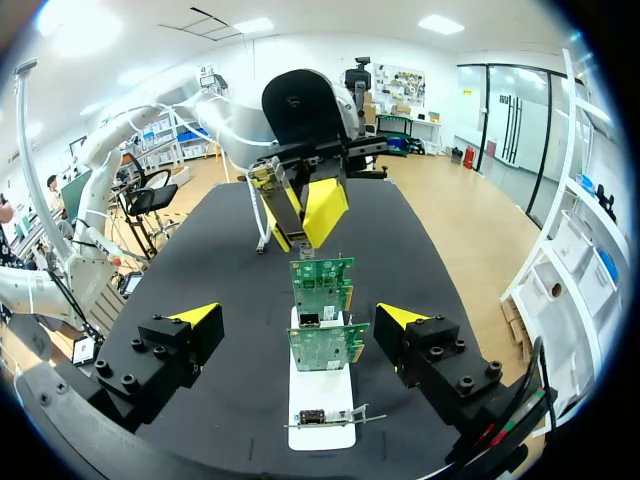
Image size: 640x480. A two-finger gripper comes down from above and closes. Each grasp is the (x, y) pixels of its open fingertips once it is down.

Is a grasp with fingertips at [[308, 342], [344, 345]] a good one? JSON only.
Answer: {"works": false, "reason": "too_narrow"}

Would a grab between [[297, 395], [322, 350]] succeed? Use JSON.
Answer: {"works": false, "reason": "finger_hits_object"}

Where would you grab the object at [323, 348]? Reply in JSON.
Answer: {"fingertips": [[283, 340], [369, 341]]}

